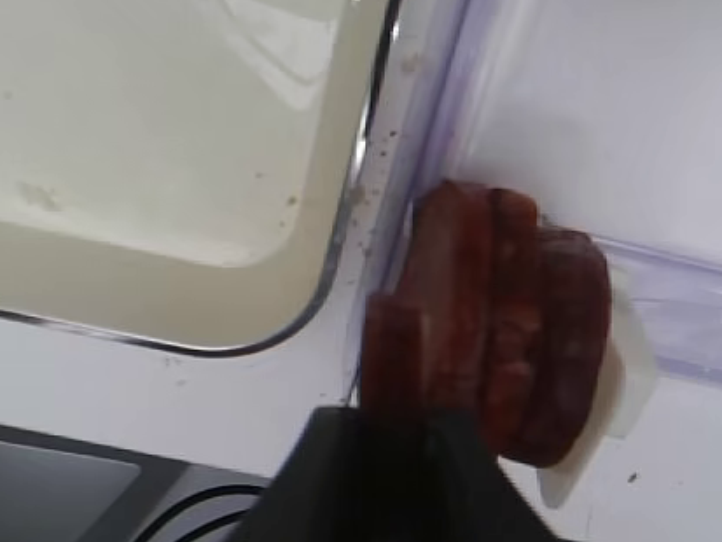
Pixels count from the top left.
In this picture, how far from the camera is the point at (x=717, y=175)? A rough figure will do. 20 centimeters
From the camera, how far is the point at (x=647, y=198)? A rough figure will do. 21 centimeters
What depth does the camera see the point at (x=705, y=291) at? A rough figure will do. 22 centimeters
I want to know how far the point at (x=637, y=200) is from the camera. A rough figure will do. 21 centimeters
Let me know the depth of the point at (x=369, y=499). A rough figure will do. 11 centimeters
